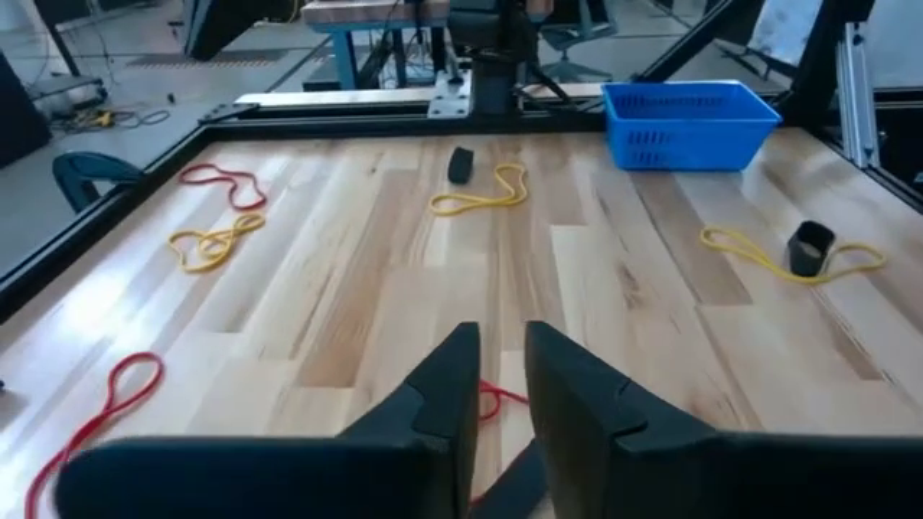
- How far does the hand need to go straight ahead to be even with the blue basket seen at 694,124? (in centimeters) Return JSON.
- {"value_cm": 35.6}
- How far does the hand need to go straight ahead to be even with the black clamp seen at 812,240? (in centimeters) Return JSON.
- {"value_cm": 24.3}
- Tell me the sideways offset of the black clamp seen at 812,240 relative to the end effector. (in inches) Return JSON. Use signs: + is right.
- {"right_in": 10.0}
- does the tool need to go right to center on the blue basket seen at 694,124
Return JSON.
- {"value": true}
